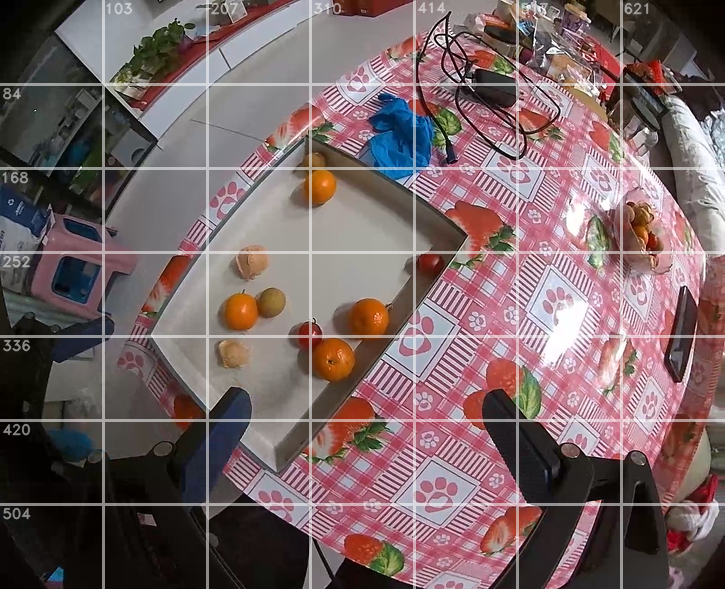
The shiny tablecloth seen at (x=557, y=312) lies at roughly 25.6 cm from the camera.
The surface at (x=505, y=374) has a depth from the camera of 25.1 cm.
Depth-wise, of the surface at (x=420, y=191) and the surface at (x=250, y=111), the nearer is the surface at (x=420, y=191).
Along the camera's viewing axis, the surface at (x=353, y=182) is 28.3 cm out.
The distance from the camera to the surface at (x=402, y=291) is 26.6 cm.
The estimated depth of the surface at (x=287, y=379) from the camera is 25.8 cm.
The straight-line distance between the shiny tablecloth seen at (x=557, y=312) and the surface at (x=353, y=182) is 26.8 cm.
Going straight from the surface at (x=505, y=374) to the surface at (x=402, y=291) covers 13.5 cm.
